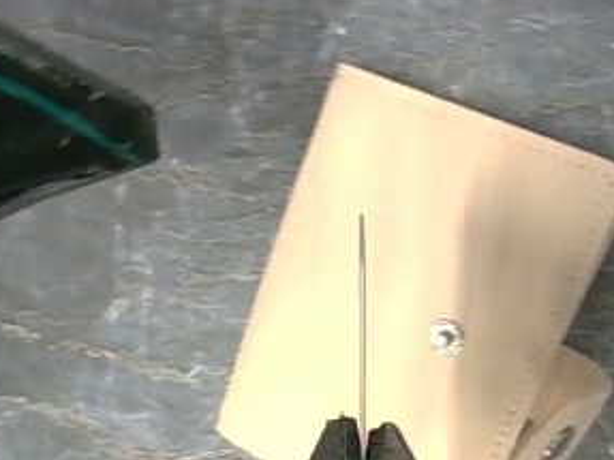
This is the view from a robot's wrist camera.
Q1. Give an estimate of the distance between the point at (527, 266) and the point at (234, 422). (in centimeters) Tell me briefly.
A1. Looks like 9.1 centimetres.

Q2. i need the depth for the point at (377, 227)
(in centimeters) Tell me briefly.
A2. I'd estimate 20.6 centimetres.

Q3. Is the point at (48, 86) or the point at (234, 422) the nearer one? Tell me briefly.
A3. Should be the point at (48, 86).

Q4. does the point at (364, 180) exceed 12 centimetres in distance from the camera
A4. yes

